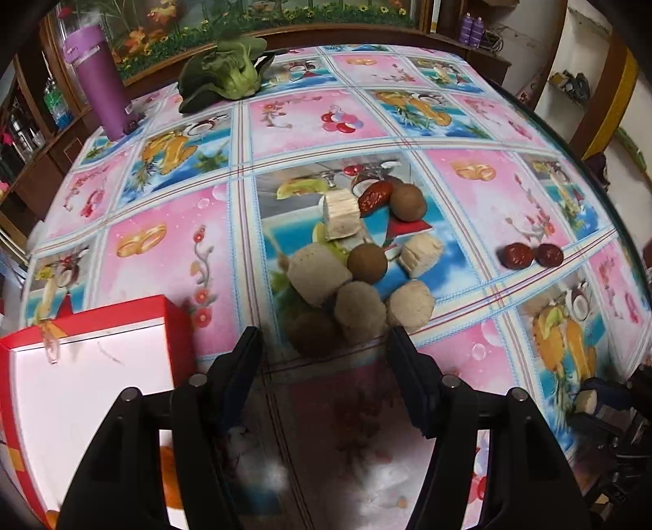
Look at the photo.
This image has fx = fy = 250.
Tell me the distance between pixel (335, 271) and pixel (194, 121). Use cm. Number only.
27.1
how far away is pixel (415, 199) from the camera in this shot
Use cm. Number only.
14.1
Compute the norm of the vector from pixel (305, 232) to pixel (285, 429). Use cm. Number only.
11.3
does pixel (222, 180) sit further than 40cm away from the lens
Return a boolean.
false
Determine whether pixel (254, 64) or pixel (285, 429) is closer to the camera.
pixel (285, 429)
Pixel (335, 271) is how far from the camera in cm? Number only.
11.8
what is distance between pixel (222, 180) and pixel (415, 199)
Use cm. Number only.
14.5
